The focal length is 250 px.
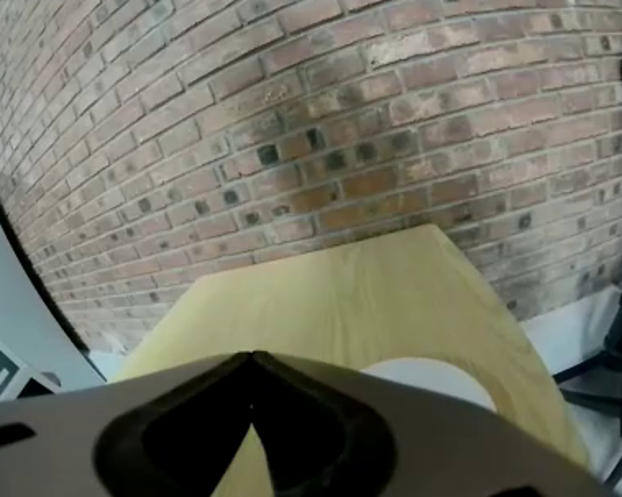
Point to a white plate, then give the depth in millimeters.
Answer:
[429,381], 228 millimeters

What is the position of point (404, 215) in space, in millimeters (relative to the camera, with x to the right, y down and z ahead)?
(205, -69, 540)

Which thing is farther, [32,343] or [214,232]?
[32,343]

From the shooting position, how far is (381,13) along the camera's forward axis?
356 mm

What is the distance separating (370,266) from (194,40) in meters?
0.589

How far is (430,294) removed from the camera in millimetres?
350

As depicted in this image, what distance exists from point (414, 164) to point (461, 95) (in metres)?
0.170

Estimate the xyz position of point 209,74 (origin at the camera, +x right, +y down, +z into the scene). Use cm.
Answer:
(-19.9, -36.9, 41.7)

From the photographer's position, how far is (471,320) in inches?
11.21

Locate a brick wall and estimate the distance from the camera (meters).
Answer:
[379,66], 0.406 meters

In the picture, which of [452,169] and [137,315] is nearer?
[452,169]

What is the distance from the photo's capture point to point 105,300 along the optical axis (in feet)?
2.548

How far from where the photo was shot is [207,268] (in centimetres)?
64.6

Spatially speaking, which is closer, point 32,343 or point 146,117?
point 146,117

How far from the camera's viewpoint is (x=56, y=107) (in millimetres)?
426

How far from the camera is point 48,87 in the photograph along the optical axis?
1.288ft

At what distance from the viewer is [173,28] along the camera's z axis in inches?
14.22

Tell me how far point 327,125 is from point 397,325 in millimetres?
379

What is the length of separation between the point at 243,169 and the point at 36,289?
1.446 m
